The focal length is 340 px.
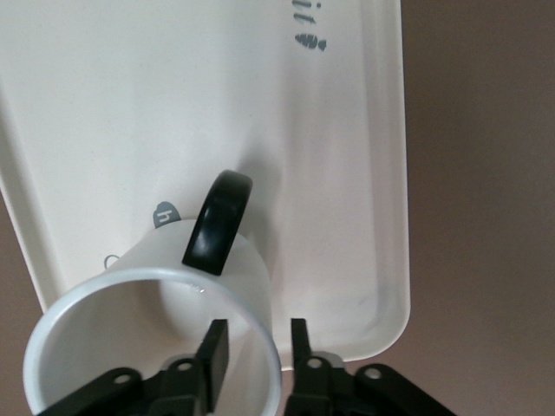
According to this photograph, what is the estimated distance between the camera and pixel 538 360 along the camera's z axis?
235 mm

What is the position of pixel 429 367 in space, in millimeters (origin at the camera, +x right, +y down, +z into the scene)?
(105, 109, 233)

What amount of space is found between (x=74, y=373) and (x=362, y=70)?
0.202 metres

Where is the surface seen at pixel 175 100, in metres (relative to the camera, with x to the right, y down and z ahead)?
(-0.058, -0.061, 0.185)

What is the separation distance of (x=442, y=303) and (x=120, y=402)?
197 mm

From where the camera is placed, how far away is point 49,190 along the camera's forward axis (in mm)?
194

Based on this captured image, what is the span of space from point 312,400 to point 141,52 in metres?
0.182

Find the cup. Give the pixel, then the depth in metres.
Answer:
[148, 287], 0.208 metres

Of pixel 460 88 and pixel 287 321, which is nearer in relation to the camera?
pixel 460 88

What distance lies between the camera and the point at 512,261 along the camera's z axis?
0.216 m

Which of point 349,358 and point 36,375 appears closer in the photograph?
point 36,375

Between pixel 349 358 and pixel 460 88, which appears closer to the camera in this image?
pixel 460 88

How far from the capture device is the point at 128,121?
7.34 inches

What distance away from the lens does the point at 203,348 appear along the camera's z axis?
133mm

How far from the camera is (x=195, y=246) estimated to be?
12.5 cm

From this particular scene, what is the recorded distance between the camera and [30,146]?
188 millimetres

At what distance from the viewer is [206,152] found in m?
0.192

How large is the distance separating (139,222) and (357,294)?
0.143m
